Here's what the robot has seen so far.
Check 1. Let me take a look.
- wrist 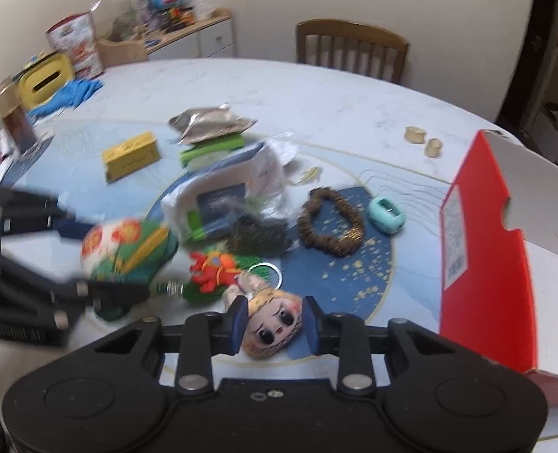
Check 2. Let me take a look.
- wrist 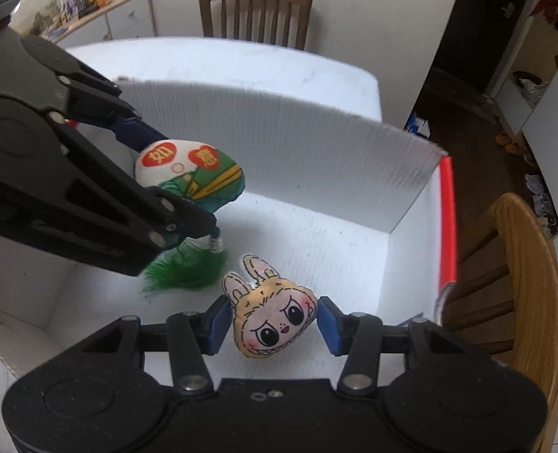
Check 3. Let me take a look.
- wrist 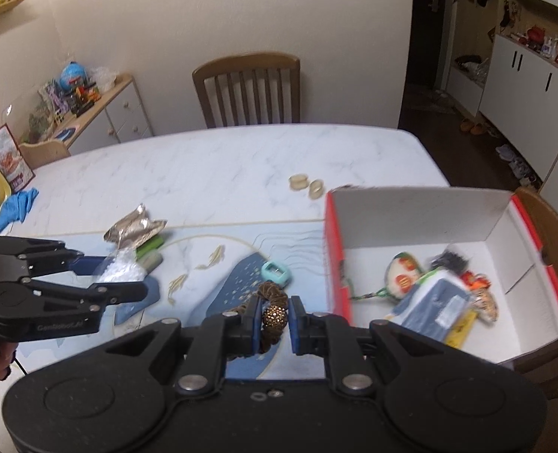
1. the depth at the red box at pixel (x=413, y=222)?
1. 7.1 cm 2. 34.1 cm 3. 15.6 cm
2. 34.1 cm
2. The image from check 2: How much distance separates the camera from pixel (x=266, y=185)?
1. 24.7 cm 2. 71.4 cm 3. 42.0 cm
1. 24.7 cm
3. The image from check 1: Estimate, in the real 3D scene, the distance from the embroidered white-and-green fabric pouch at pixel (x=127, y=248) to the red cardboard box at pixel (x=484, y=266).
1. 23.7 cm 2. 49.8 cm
1. 23.7 cm
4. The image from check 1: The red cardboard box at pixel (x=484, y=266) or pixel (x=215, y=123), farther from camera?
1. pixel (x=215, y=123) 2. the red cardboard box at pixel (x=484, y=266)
1. pixel (x=215, y=123)
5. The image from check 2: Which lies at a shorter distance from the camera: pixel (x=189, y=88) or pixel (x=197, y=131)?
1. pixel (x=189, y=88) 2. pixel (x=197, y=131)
1. pixel (x=189, y=88)
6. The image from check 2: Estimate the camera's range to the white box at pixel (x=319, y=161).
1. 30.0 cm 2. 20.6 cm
2. 20.6 cm
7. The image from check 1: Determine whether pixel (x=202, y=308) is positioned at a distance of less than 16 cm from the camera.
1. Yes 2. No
2. No
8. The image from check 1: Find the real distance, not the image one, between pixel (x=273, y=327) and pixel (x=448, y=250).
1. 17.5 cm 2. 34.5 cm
1. 17.5 cm
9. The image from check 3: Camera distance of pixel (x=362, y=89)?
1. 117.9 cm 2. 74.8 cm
1. 117.9 cm
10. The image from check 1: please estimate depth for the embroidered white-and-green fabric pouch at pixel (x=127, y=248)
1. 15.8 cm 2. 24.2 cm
1. 15.8 cm
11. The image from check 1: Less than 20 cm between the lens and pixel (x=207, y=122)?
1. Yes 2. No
2. No
